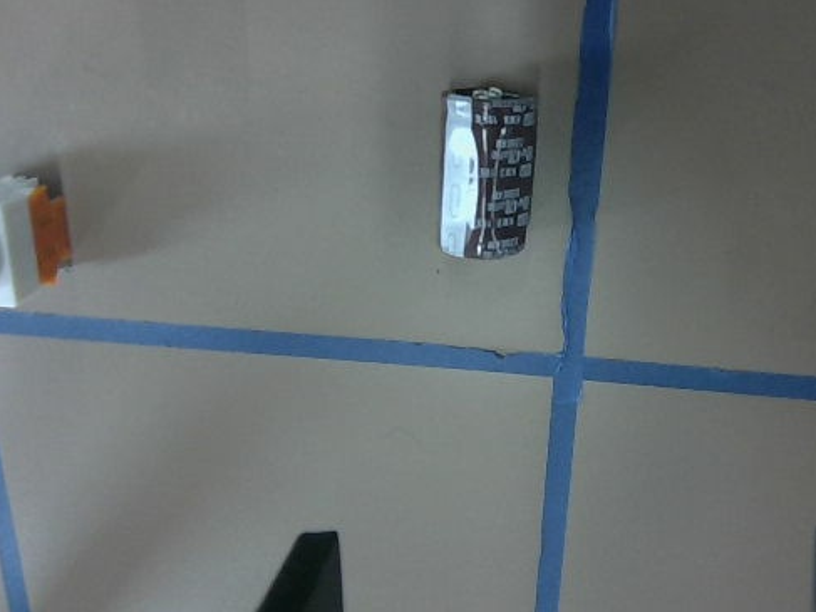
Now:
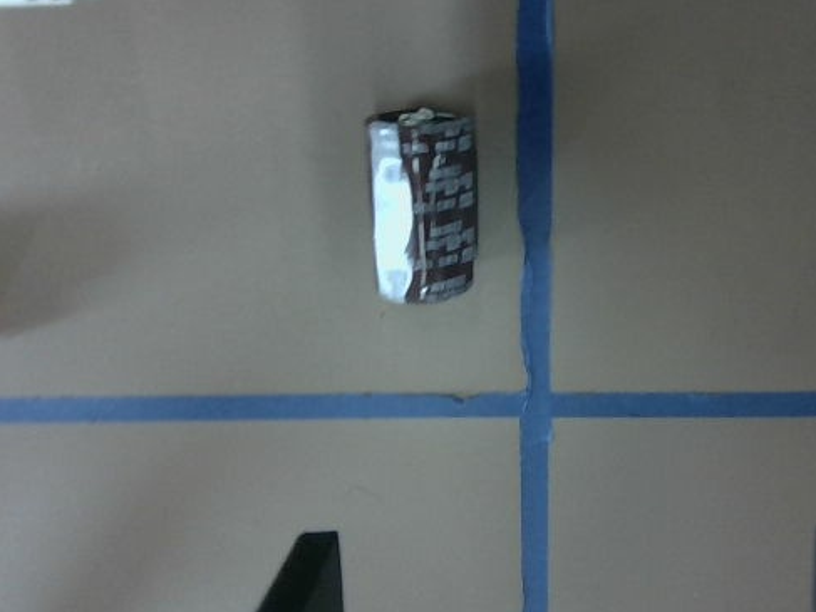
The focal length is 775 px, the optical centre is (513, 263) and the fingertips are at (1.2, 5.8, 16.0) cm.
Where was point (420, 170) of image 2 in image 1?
[488, 139]
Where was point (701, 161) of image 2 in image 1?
[739, 155]
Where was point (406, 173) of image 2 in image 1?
[475, 141]
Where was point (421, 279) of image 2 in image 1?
[479, 236]
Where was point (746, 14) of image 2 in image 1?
[790, 26]
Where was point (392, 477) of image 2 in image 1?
[431, 423]
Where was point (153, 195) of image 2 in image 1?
[245, 146]
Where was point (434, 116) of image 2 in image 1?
[503, 95]
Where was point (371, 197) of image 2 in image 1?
[442, 159]
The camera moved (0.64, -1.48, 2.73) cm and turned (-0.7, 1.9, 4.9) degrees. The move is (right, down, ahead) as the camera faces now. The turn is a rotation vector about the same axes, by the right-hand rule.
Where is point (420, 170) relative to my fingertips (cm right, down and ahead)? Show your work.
Match in image 1: (488, 139)
Lens distortion: small
With the camera's turn undone = (488, 139) rotated by (0.7, -1.9, -4.9) degrees = (451, 133)
Parallax in y = 133 - 170 = -37 px
Pixels from centre = 133 - 263 = -130 px
Depth = (focal length * move down - pixels from centre * move ahead) / parallax = (775 * (-1.48) - (-130) * 2.73) / (-37) = (-1147 - (-354.9)) / (-37) = -792.1 / (-37) = 21.4 cm
Right of the camera = (x - centre x) * depth / focal length = (420 - 513) * 21.4 / 775 = -2.6 cm
Down from the camera = (y - centre y) * depth / focal length = (170 - 263) * 21.4 / 775 = -2.6 cm
Offset = (right, down, depth) - fingertips = (-2.6, -2.6, 21.4) - (1.2, 5.8, 16.0) = (-3.8, -8.4, 5.4) cm
Would the fingertips close on that exact spot? no
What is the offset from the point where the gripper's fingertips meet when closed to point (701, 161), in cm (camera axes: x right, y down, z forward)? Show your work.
Match in image 1: (739, 155)
Lens distortion: small
With the camera's turn undone = (739, 155) rotated by (0.7, -1.9, -4.9) degrees = (701, 129)
Parallax in y = 129 - 161 = -32 px
Pixels from centre = 129 - 263 = -134 px
Depth = (focal length * move down - pixels from centre * move ahead) / parallax = (775 * (-1.48) - (-134) * 2.73) / (-32) = (-1147 - (-365.82)) / (-32) = -781.18 / (-32) = 24.4 cm
Right of the camera = (x - centre x) * depth / focal length = (701 - 513) * 24.4 / 775 = 5.9 cm
Down from the camera = (y - centre y) * depth / focal length = (161 - 263) * 24.4 / 775 = -3.2 cm
Offset = (right, down, depth) - fingertips = (5.9, -3.2, 24.4) - (1.2, 5.8, 16.0) = (4.7, -9.0, 8.4) cm
Would the fingertips close on that exact spot? no
